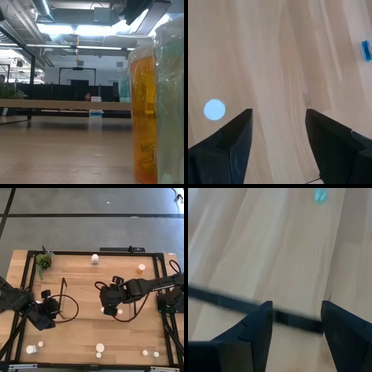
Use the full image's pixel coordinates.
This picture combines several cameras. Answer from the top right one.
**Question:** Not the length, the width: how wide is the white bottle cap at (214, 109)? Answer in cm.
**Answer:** approximately 2.7 cm

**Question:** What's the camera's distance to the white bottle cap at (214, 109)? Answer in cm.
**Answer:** approximately 21.0 cm

